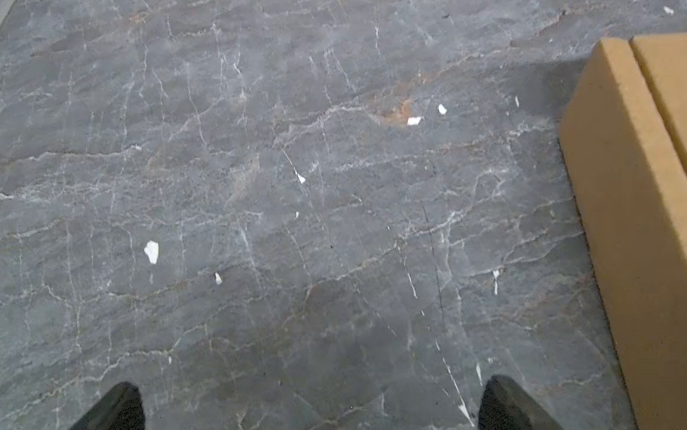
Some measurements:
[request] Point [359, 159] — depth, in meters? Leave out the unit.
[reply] 0.190
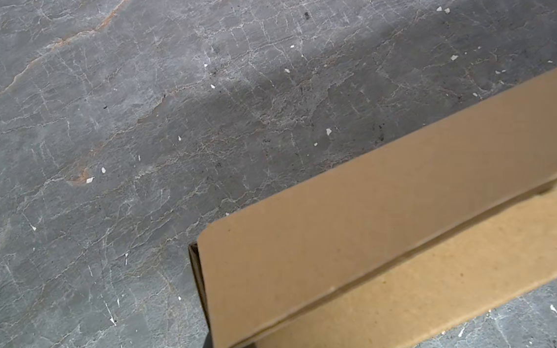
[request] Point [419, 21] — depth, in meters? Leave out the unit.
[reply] 0.322
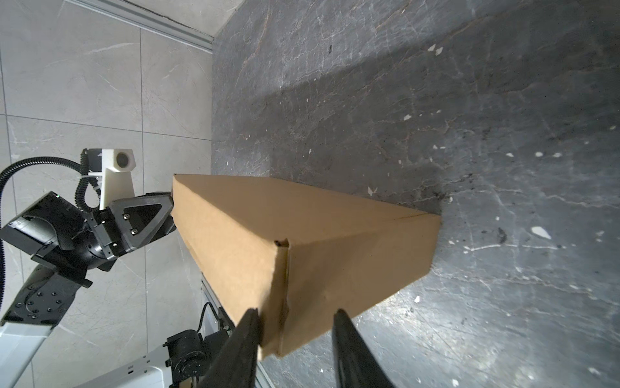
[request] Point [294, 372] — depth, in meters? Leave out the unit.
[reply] 0.364
